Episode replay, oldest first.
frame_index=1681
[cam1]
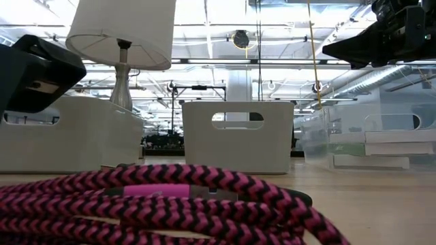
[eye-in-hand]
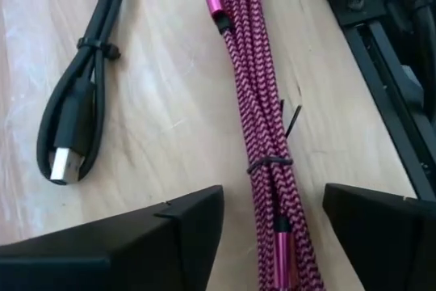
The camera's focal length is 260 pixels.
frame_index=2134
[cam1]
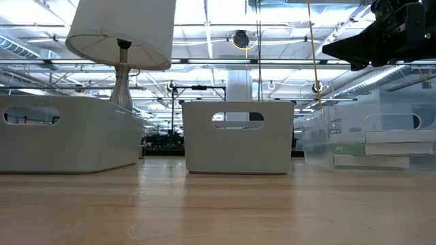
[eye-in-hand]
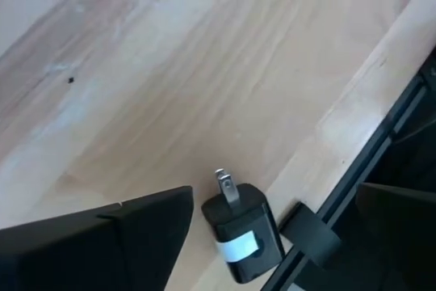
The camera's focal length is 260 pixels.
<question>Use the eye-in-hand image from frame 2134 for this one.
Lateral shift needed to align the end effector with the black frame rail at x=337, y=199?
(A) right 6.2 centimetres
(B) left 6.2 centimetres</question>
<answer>(A)</answer>
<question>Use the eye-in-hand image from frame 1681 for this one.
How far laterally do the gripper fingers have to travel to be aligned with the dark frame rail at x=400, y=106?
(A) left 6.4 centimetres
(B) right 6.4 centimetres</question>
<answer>(B)</answer>
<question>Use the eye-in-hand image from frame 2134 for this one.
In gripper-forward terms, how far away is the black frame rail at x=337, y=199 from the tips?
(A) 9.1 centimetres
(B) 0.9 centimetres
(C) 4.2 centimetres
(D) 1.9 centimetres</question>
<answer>(A)</answer>
